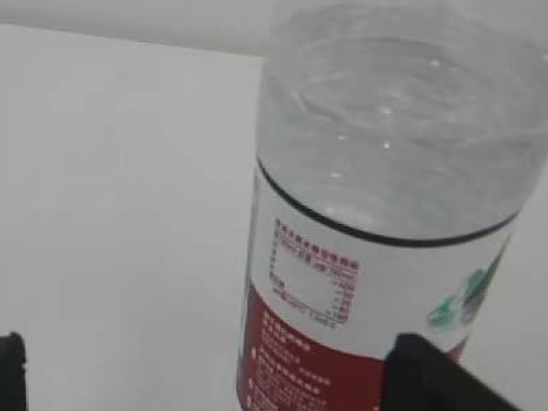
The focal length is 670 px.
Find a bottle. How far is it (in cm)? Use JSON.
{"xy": [417, 74], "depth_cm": 12.5}
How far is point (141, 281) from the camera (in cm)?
29.6
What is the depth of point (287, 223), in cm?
14.8
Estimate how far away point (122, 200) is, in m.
0.340
